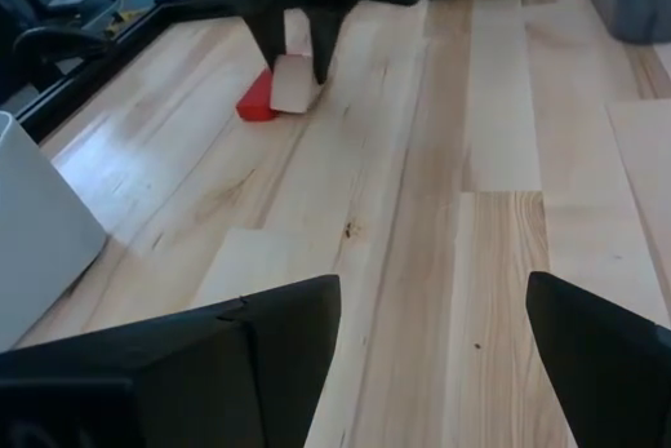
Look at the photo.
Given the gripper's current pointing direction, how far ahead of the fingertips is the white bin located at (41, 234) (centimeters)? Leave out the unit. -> 9.8
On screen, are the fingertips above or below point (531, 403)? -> above
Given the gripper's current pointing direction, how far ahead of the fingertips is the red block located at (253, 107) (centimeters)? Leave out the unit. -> 22.6
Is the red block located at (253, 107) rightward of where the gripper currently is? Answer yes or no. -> no
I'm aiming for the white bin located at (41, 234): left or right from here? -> left
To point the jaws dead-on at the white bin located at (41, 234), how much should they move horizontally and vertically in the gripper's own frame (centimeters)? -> left: 18.9, down: 2.3
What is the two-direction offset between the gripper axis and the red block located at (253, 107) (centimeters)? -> left: 11.6, up: 2.8
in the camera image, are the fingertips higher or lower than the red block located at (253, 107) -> lower
